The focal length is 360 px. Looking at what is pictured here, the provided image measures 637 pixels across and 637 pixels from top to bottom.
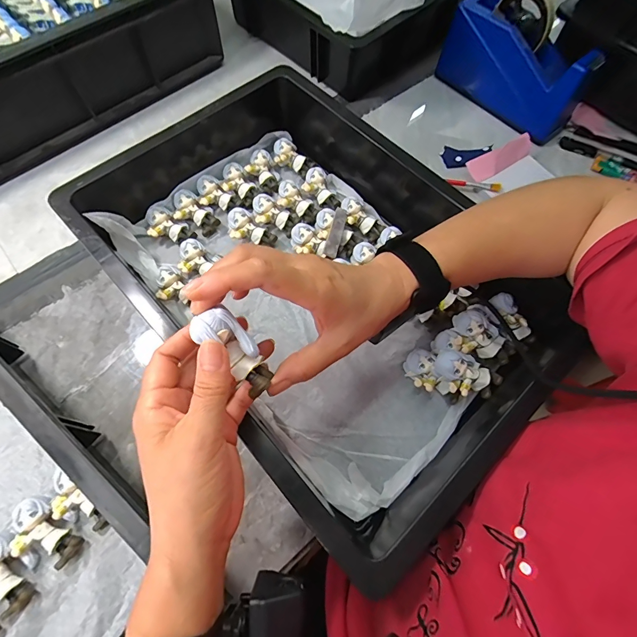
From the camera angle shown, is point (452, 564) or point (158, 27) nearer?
point (452, 564)

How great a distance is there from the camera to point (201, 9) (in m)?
0.477

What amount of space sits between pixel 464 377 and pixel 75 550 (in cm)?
35.9

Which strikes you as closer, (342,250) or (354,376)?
(354,376)

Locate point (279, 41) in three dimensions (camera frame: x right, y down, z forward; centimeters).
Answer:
(-5.8, -41.1, 53.1)

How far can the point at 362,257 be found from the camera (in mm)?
397

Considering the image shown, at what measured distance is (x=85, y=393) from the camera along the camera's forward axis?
0.359 m

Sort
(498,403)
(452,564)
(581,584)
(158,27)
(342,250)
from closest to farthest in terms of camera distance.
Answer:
(581,584)
(452,564)
(498,403)
(342,250)
(158,27)

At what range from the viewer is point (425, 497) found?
11.96 inches

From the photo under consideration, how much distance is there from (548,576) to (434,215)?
0.344 meters

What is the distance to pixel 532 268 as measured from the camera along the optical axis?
0.295m

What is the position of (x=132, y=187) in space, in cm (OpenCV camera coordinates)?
(-22.3, -15.7, 43.0)

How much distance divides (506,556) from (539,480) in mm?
54

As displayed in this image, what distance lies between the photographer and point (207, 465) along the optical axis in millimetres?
186

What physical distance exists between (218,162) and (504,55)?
36.5 cm

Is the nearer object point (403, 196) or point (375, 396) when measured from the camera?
point (375, 396)

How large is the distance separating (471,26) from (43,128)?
0.548 meters

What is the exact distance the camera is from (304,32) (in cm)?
47.6

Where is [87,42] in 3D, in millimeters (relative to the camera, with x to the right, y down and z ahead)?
(-274, -326, 423)

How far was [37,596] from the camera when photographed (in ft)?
0.945

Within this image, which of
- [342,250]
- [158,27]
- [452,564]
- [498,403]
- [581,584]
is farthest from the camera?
[158,27]

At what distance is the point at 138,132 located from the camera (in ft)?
1.631

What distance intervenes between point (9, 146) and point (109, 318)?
0.261 metres
